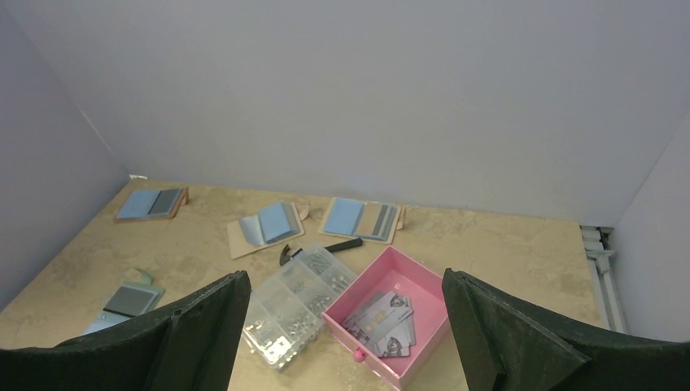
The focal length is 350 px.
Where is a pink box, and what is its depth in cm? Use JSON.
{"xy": [394, 273], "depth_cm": 64.3}
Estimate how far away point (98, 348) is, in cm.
6.2
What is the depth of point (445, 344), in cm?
55.6
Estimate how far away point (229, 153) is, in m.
0.823
